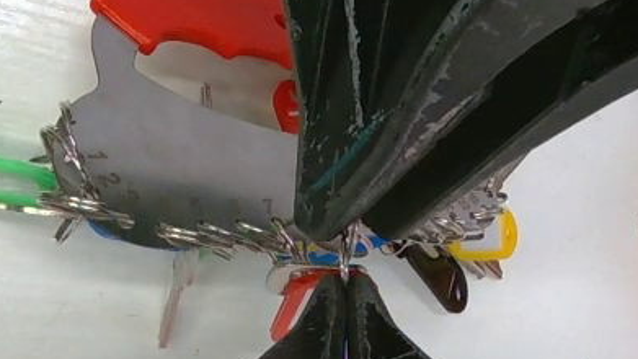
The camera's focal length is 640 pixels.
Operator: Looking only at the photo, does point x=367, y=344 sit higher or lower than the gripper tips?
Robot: In the photo, point x=367, y=344 appears lower than the gripper tips.
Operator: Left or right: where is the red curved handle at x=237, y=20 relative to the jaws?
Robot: My answer: left.
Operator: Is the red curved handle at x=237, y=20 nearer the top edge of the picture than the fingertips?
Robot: Yes.
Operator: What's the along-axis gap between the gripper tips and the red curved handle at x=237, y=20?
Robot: Around 73 millimeters to go.
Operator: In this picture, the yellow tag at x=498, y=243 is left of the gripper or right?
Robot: Right, judging by the image.
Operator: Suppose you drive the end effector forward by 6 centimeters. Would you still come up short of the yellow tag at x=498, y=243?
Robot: Yes.
